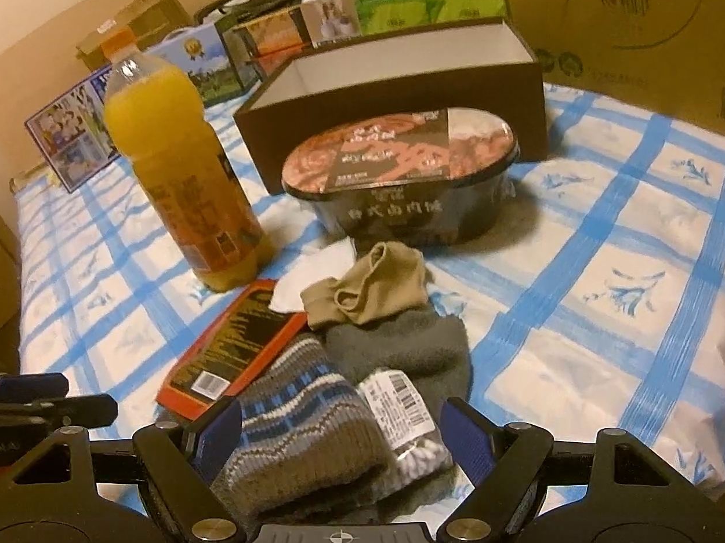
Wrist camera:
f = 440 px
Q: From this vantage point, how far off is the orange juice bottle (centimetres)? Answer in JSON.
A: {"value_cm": 31.2}
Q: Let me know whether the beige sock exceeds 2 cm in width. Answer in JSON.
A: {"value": true}
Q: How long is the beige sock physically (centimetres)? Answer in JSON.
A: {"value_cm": 10.0}
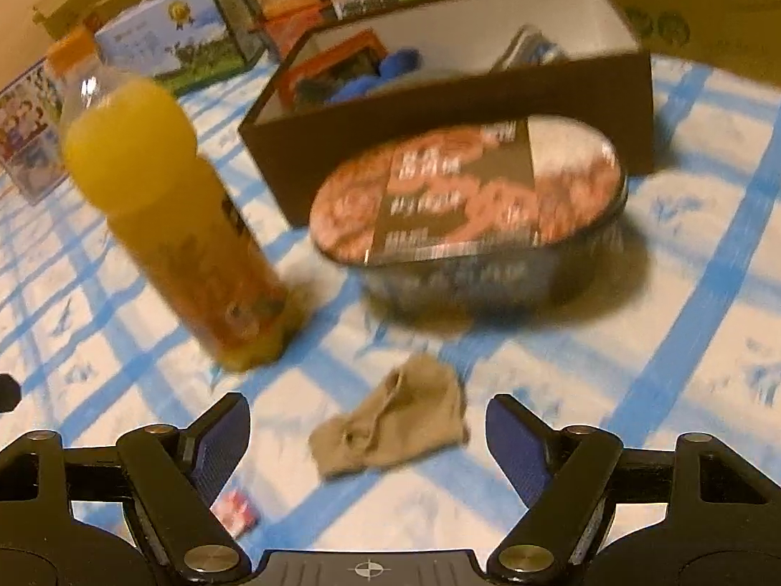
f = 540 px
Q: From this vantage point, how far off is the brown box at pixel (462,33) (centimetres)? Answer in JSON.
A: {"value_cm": 57.2}
